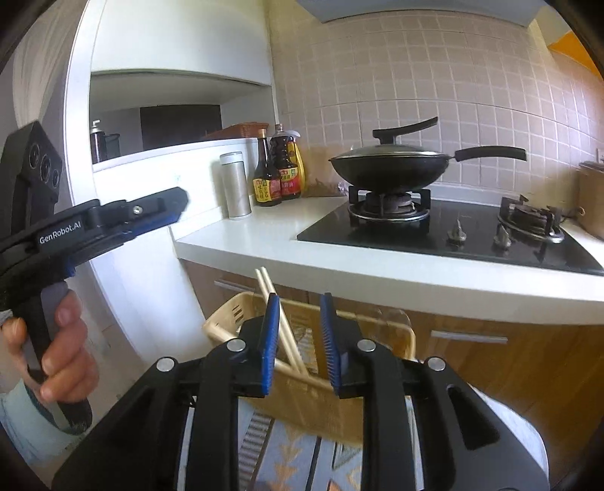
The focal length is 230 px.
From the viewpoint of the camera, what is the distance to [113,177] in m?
0.388

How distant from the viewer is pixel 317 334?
21.8 centimetres

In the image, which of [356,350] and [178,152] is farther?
[178,152]

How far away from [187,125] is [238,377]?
1.115m

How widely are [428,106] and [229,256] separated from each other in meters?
0.786

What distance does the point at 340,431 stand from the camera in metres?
0.180

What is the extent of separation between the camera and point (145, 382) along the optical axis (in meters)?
0.052

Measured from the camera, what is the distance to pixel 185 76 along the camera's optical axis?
525 millimetres

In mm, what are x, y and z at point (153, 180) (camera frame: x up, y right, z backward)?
(166, -378, -488)

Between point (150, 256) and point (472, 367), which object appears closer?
point (472, 367)

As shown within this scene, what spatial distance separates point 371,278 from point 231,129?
773mm

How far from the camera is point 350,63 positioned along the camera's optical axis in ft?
2.179

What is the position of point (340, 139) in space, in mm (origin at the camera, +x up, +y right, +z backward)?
(409, 149, -820)

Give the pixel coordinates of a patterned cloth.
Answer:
(290, 457)

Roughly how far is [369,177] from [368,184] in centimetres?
2.9

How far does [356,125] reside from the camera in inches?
30.27

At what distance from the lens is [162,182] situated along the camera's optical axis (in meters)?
0.514

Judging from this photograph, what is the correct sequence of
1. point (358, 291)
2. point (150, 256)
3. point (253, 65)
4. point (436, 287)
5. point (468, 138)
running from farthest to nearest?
point (253, 65)
point (468, 138)
point (150, 256)
point (358, 291)
point (436, 287)
